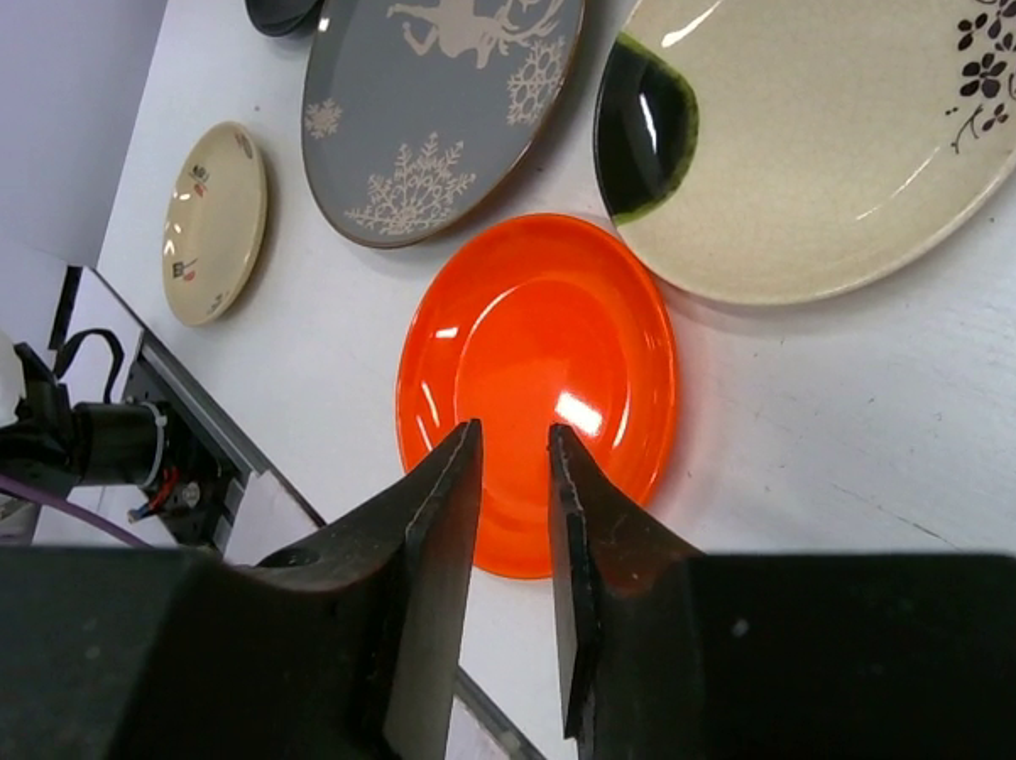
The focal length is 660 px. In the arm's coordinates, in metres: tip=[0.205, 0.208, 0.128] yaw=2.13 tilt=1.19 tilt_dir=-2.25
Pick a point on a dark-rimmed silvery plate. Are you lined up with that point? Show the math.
Dark-rimmed silvery plate: at (442, 51)
Spot straight below the gripper: (723, 458)
Gap right in the image ≈ -0.139 m
Gap up in the image ≈ 0.215 m
Image right, in the arm's axes = (cos(yaw), sin(yaw)) = (cos(2.13), sin(2.13)) = (-0.531, 0.848)
Image up, in the arm's axes = (-sin(yaw), cos(yaw)) = (-0.848, -0.531)
Move = gap right × image right + gap up × image up = -0.139 × (-0.531, 0.848) + 0.215 × (-0.848, -0.531) = (-0.109, -0.232) m
Target = tip + move = (0.205, 0.208) + (-0.109, -0.232) = (0.096, -0.024) m
Distance to move = √((-0.109)² + (-0.232)²) = 0.256 m
Lined up (within 0.02 m)? 0.256 ≥ 0.02, so no
